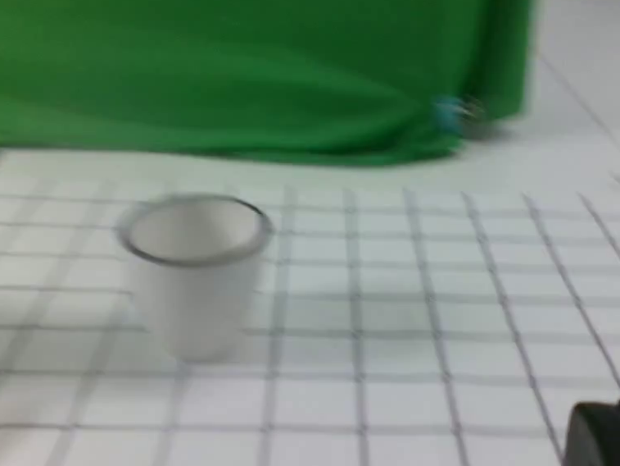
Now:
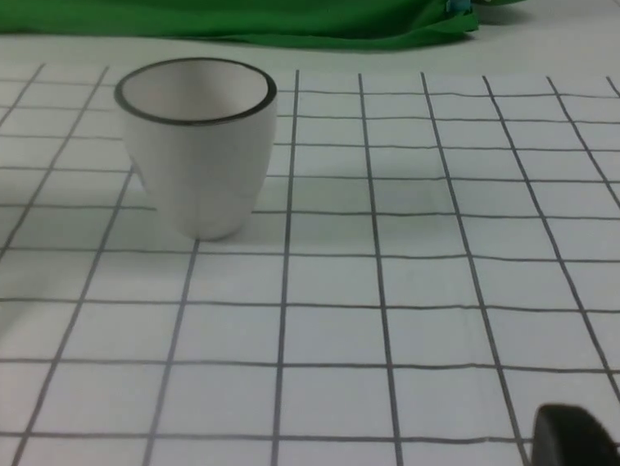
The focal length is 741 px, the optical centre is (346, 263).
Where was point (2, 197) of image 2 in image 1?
[1, 318]
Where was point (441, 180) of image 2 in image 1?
[422, 299]
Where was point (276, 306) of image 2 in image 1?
[259, 431]
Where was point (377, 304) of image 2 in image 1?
[357, 429]
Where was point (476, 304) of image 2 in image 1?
[451, 428]
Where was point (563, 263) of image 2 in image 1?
[535, 382]
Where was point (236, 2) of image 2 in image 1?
[231, 122]
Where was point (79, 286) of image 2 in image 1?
[70, 412]
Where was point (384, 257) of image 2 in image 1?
[366, 377]
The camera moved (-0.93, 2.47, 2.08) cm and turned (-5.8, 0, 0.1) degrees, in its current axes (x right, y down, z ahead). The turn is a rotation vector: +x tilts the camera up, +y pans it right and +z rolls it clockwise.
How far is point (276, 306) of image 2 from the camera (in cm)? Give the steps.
Match in image 1: (259, 431)
Lens distortion: small
Without the rotation = (259, 431) rotated by (5.8, 0, -0.1) degrees = (261, 354)
Parallax in y = 354 - 306 = 48 px
Pixels from centre = 354 - 263 = 91 px
Depth = (focal length * move down - pixels from centre * move ahead) / parallax = (741 * 2.47 - 91 * 2.08) / 48 = (1830.27 - 189.28) / 48 = 1640.99 / 48 = 34.2 cm
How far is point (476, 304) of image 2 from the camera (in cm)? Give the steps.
Match in image 1: (451, 428)
Lens distortion: small
Without the rotation = (451, 428) rotated by (5.8, 0, -0.1) degrees = (449, 351)
Parallax in y = 351 - 304 = 47 px
Pixels from centre = 351 - 263 = 88 px
Depth = (focal length * move down - pixels from centre * move ahead) / parallax = (741 * 2.47 - 88 * 2.08) / 47 = (1830.27 - 183.04) / 47 = 1647.23 / 47 = 35.0 cm
